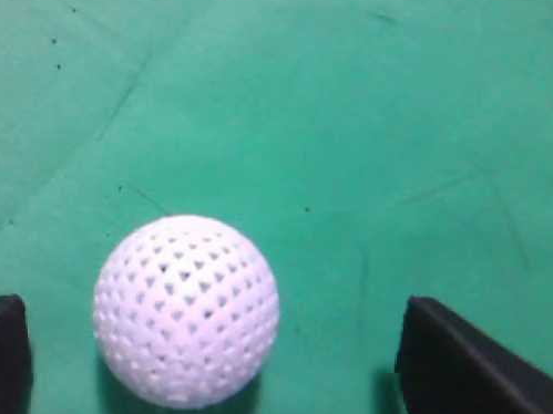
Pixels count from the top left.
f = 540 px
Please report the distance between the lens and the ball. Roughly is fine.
Roughly 4 inches
